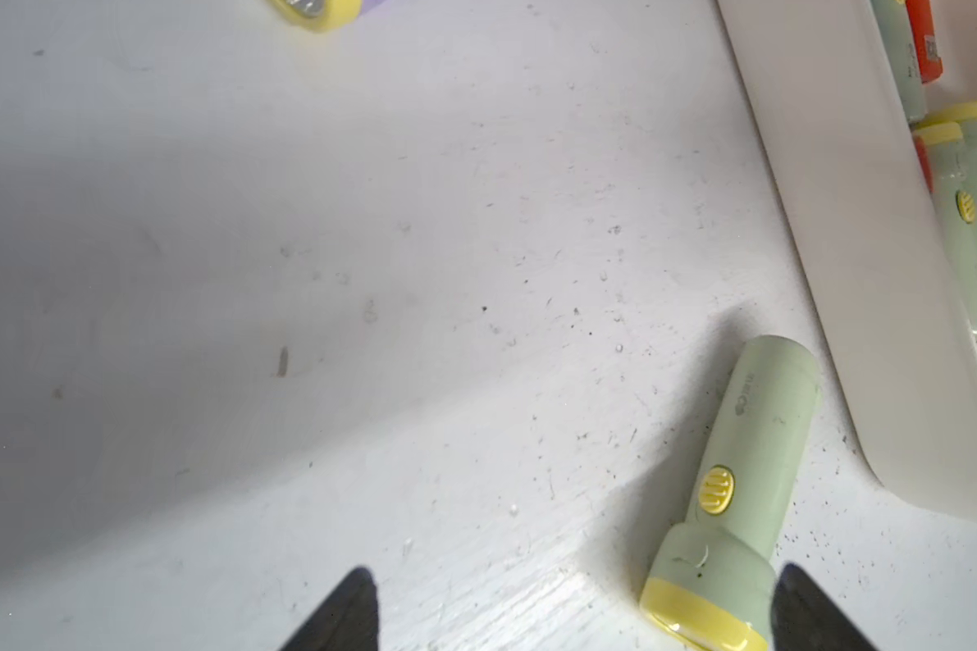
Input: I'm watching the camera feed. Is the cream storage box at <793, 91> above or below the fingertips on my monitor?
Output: Above
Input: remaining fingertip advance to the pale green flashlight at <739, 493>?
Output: 0.091 meters
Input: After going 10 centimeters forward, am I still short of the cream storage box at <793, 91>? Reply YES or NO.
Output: YES
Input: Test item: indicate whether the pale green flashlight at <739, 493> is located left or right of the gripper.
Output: Right
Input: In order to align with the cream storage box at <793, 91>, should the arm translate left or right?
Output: Right
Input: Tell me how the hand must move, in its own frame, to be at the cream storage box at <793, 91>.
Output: 0.109 meters right, 0.041 meters up, 0.217 meters forward
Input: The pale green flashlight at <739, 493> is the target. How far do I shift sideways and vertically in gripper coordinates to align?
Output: 0.064 meters right, 0.077 meters down
